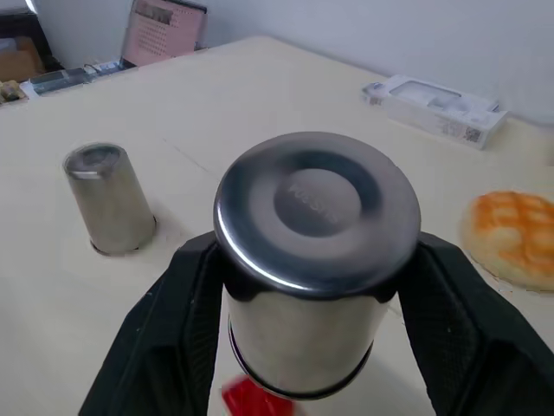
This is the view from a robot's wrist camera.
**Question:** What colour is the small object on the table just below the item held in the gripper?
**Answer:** Red

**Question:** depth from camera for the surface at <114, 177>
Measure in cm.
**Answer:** Approx. 26.1 cm.

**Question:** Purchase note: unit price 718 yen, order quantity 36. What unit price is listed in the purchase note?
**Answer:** The listed unit price is 718 yen.

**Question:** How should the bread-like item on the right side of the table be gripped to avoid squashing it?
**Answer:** Gently, with light pressure

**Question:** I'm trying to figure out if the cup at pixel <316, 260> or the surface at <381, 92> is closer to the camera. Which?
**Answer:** The cup at pixel <316, 260>.

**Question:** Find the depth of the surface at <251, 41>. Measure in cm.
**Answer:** Approx. 80.5 cm.

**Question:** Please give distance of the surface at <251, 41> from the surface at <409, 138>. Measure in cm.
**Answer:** Approx. 50.5 cm.

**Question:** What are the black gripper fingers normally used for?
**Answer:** Grasping and holding objects

